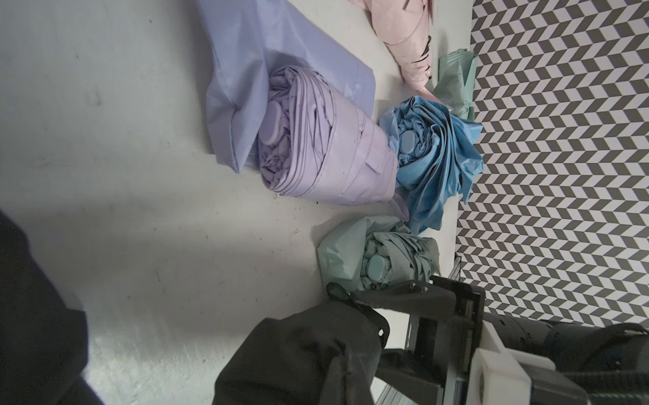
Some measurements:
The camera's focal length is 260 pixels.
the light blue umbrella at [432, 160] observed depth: 0.291 m.
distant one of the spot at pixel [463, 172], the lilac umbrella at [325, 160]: The spot at pixel [463, 172].
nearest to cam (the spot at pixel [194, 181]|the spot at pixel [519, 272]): The spot at pixel [194, 181].
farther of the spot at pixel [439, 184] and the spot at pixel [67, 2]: The spot at pixel [439, 184].
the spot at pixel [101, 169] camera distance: 0.105 m.
